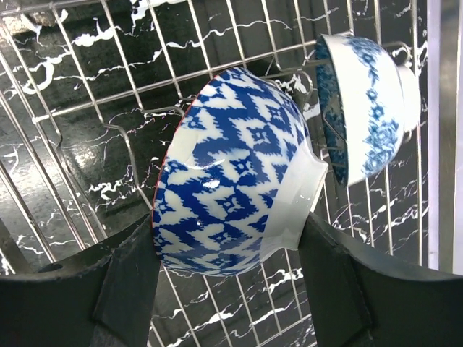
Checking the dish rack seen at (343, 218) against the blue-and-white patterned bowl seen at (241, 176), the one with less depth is the blue-and-white patterned bowl.
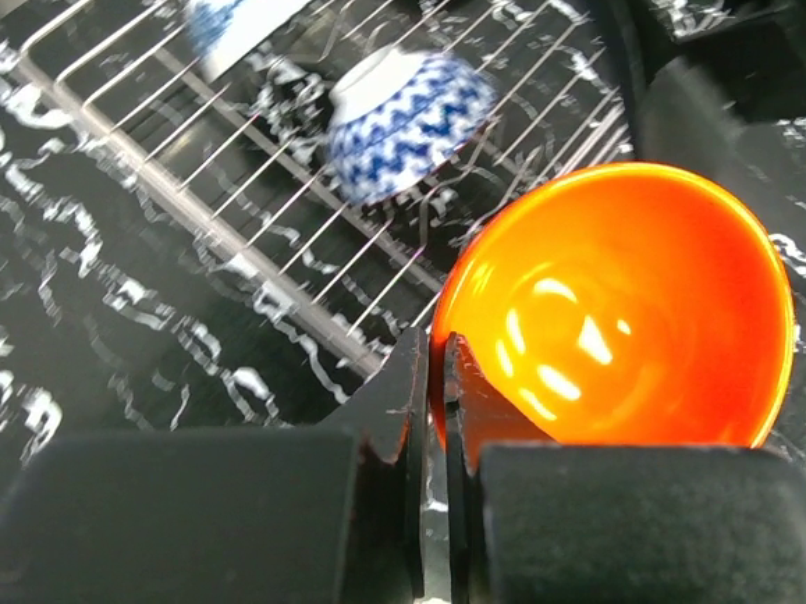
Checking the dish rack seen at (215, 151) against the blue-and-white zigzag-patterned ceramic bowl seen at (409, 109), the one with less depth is the blue-and-white zigzag-patterned ceramic bowl.
